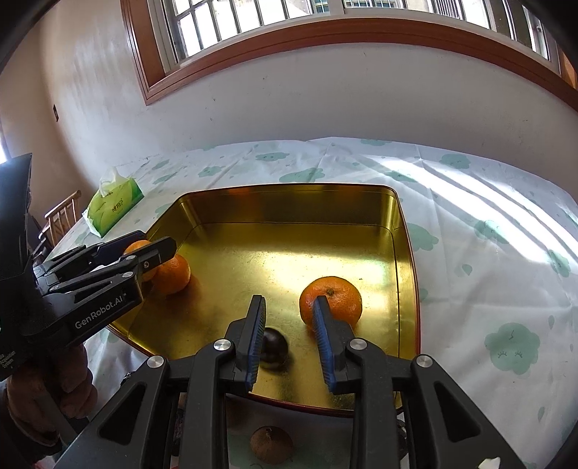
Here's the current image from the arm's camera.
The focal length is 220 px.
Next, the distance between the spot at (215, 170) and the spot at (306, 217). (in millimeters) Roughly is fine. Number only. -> 270
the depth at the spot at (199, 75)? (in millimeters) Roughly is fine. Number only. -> 530
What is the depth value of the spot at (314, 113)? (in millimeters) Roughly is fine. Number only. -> 515
